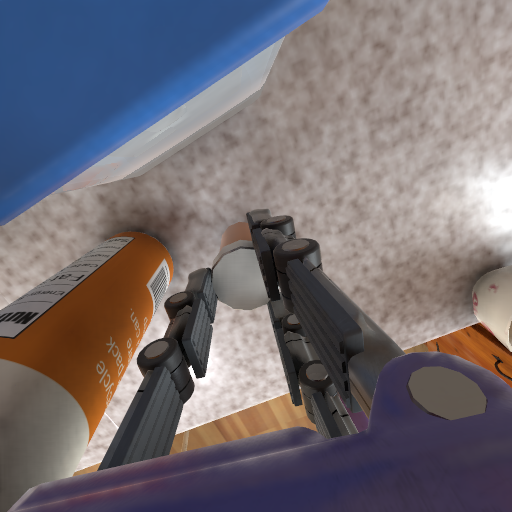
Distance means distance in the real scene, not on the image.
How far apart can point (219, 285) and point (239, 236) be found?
39mm

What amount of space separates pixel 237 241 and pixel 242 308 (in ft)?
0.133

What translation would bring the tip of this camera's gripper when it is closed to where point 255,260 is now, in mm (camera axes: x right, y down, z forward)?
(10, -17, 6)

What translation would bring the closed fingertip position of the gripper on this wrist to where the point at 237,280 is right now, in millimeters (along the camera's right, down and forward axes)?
(-1, -5, 10)

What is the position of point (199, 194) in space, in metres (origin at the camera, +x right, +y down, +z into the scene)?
(-0.049, -0.053, 0.233)

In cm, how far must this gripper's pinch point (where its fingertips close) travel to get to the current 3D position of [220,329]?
15.2

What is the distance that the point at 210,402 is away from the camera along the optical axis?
1.041 feet

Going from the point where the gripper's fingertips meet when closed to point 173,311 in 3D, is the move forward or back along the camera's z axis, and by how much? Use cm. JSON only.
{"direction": "back", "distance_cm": 2.2}

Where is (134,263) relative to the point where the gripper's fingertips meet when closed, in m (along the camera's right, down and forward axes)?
(-0.074, -0.014, 0.040)

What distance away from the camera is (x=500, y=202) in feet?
0.842

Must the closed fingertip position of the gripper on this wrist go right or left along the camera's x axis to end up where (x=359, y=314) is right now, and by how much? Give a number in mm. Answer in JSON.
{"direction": "right", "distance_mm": 29}

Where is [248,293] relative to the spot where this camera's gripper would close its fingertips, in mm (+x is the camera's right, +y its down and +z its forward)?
(5, 3, 14)

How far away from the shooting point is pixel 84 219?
23.3 cm

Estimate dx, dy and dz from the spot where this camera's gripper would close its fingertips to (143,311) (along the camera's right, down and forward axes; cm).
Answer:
(-6.0, 1.5, 2.2)

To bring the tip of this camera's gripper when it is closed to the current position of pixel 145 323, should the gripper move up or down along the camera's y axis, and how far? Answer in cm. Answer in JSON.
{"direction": "down", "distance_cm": 2.3}

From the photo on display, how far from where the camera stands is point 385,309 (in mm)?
290

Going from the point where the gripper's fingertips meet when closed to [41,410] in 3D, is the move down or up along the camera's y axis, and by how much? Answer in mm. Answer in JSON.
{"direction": "down", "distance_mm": 30}

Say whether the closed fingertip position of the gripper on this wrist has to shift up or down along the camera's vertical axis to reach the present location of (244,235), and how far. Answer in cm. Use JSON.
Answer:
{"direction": "up", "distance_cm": 3.3}

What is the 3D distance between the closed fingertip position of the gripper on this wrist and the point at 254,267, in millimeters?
18
